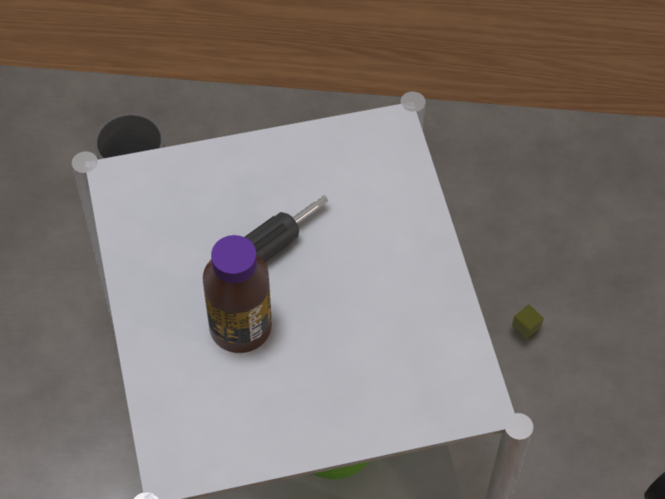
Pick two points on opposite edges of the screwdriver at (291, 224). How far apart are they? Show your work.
Actual size ≈ 2.0 cm
Endpoints: (282, 212), (298, 234)
Size in pixels = √((298 - 282)² + (234 - 212)²) = 27 px
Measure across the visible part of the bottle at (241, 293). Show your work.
Actual size ≈ 4.4 cm
Endpoints: (204, 296), (269, 291)
Size in pixels = √((269 - 204)² + (296 - 291)²) = 65 px
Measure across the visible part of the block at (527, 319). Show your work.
Actual size ≈ 2.4 cm
Endpoints: (519, 330), (536, 311)
Size in pixels = √((536 - 519)² + (330 - 311)²) = 25 px
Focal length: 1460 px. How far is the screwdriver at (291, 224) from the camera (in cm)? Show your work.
Distance from the camera = focal length × actual size / size in pixels = 1460 × 2.0 / 27 = 108.1 cm
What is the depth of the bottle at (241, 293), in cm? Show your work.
Distance from the camera = focal length × actual size / size in pixels = 1460 × 4.4 / 65 = 98.8 cm
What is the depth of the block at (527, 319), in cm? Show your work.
Distance from the camera = focal length × actual size / size in pixels = 1460 × 2.4 / 25 = 140.2 cm
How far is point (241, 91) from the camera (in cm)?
152.0
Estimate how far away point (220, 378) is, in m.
1.037
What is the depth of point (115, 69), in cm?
261.2
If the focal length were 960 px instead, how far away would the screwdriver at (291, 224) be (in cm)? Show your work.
Distance from the camera = focal length × actual size / size in pixels = 960 × 2.0 / 27 = 71.1 cm
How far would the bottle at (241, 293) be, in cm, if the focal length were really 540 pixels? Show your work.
Distance from the camera = focal length × actual size / size in pixels = 540 × 4.4 / 65 = 36.6 cm
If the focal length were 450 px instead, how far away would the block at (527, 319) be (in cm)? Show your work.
Distance from the camera = focal length × actual size / size in pixels = 450 × 2.4 / 25 = 43.2 cm
